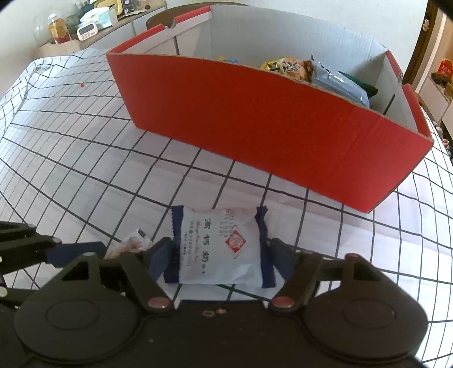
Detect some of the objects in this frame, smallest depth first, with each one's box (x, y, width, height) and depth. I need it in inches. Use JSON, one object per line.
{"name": "red cardboard box", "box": [107, 5, 326, 207], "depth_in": 5.3}
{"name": "yellow snack packet", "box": [260, 57, 50, 25], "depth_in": 7.1}

